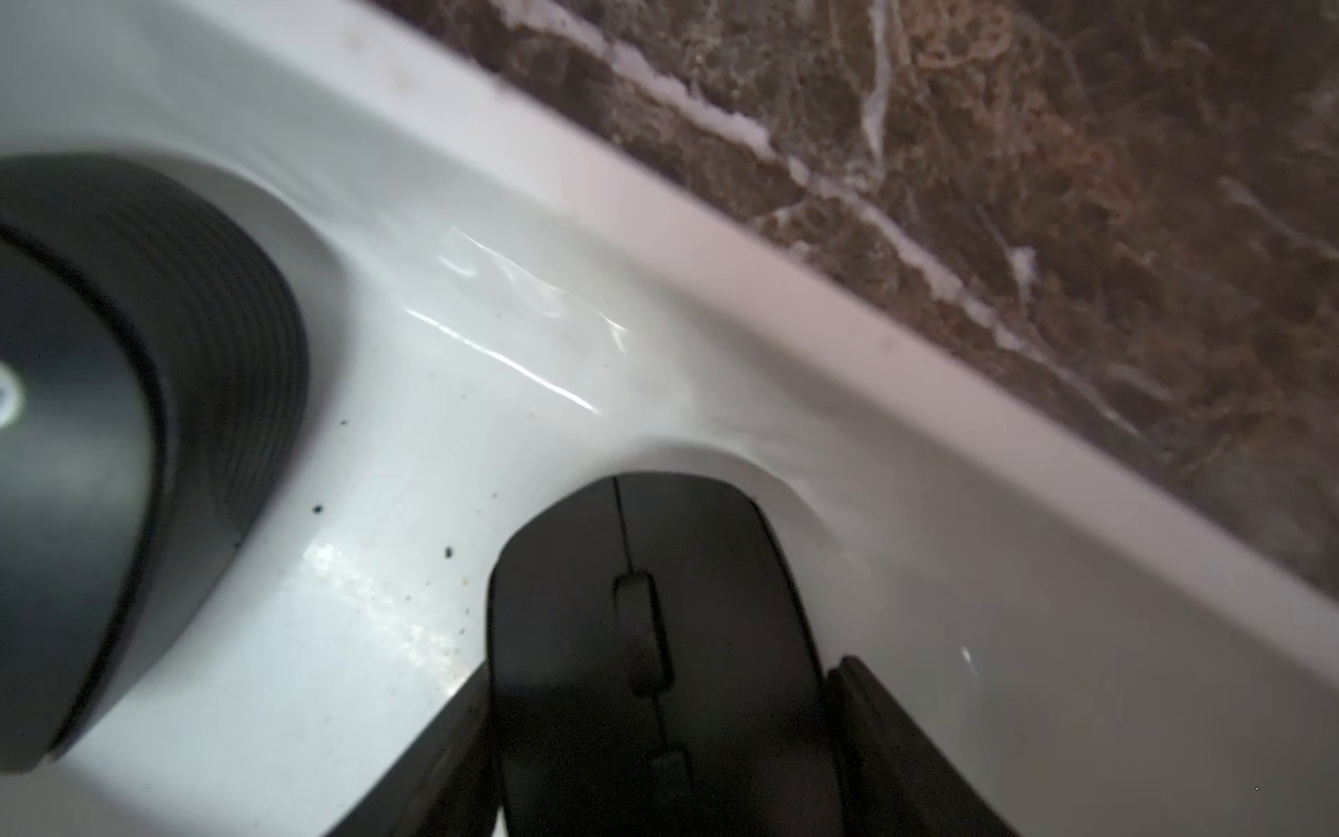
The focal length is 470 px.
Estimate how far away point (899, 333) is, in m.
0.105
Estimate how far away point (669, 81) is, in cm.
9.9
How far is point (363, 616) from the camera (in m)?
0.095
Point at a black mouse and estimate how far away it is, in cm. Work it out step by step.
Position in the image: (662, 725)
Endpoints: (490, 668), (813, 650)
Size in pixels = √((813 - 490)² + (668 - 650)²) = 324 px
Physical size ≈ 5.2 cm
Depth = focal length · physical size / size in pixels = 470 · 5.2 / 324 = 7.5 cm
